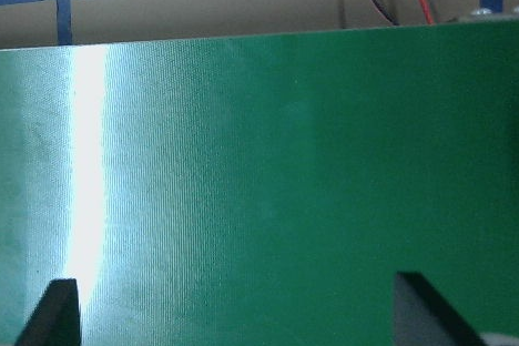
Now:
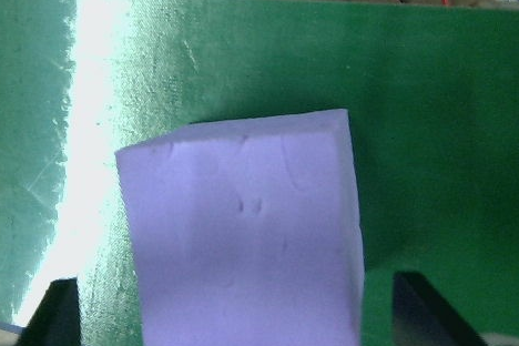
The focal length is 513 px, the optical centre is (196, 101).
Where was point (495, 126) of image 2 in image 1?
[488, 122]
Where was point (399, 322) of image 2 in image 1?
on the gripper
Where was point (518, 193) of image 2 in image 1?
[516, 177]
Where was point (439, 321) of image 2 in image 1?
on the gripper
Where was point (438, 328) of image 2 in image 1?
on the gripper
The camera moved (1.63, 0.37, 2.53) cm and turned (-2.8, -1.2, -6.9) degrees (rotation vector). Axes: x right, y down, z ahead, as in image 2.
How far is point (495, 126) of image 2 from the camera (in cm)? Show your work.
Same point in image 1: (488, 122)
Lens distortion: small
Corrected for the turn = (488, 122) rotated by (2.8, 1.2, 6.9) degrees = (498, 133)
Parallax in y = 133 - 126 = 7 px, too small to triangulate
Depth ~ 16.5 cm
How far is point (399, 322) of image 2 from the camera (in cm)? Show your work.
Same point in image 1: it moves with the camera, so can't triangulate
Depth ~ 14.1 cm
